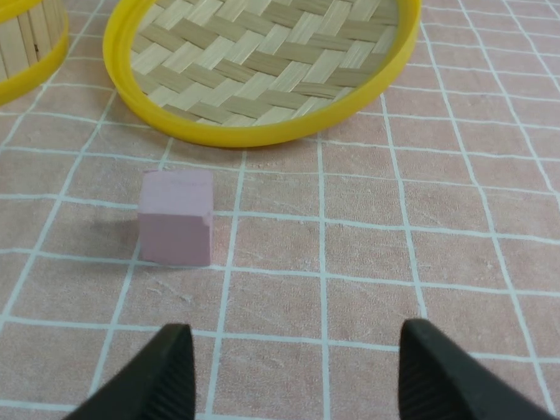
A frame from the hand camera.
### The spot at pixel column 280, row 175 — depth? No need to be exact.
14 inches.

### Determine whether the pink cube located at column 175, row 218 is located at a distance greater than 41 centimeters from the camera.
No.

